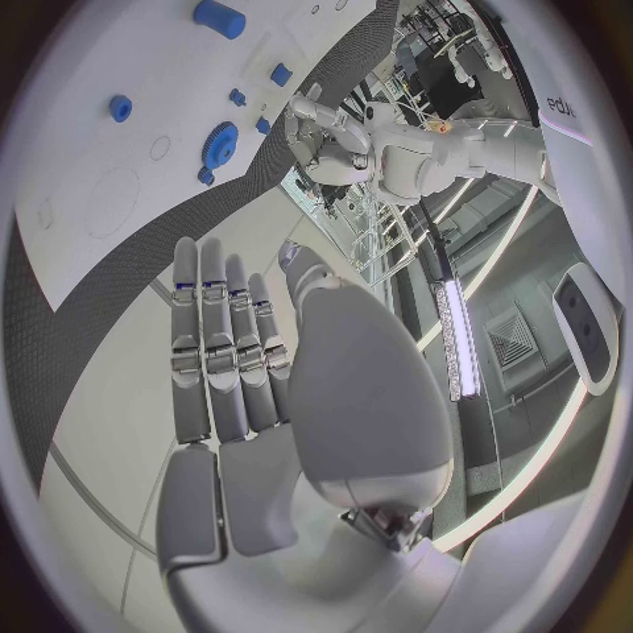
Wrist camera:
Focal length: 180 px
> what's the real distance the surface at x=284, y=160 to the surface at x=205, y=209
A rough figure will do.
~362 mm
> what's the real distance the surface at x=281, y=215 to the surface at x=178, y=231
A rough figure will do.
~1177 mm
> what's the real distance the surface at x=243, y=140 to the surface at x=288, y=205
A rough figure will do.
~1201 mm
> I'm trying to tell which is farther from the camera, the surface at x=243, y=140 or the surface at x=281, y=215.
the surface at x=281, y=215
> depth of the surface at x=288, y=205
A rough figure will do.
~1338 mm
> What distance separates the surface at x=284, y=160 from the camera? A rough figure will do.
~530 mm
> Compared with the surface at x=205, y=209, is the surface at x=244, y=125 farther from the camera? Answer yes or no.
no
